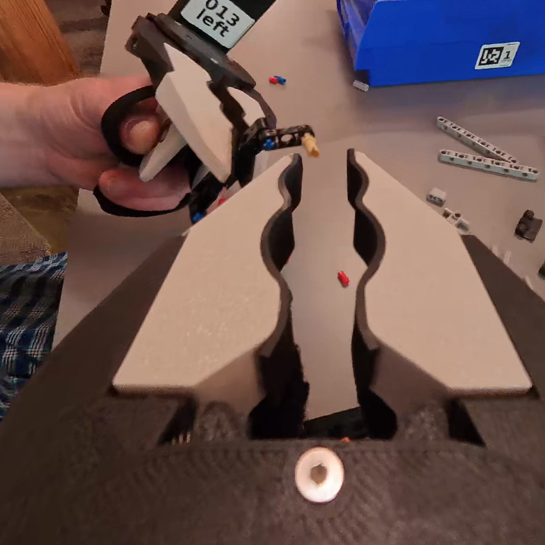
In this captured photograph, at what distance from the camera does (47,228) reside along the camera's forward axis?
0.874m

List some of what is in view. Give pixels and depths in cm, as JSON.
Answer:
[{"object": "tan pin", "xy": [312, 145], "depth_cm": 15.5}, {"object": "black assembly", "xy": [279, 138], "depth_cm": 15.8}, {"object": "blue bin", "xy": [468, 30], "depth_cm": 33.6}, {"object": "red pin", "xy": [343, 276], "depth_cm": 30.0}]

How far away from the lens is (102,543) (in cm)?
5.3

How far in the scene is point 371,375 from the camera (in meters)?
0.080

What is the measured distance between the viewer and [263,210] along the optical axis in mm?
101

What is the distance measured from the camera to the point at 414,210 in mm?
97

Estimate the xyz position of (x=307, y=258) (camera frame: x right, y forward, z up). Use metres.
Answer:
(0.030, 0.317, 0.015)

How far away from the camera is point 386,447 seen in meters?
0.056

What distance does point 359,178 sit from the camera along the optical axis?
0.114 meters

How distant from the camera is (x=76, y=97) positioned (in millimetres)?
249

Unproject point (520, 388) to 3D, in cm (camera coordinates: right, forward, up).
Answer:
(3.9, 6.3, -1.7)
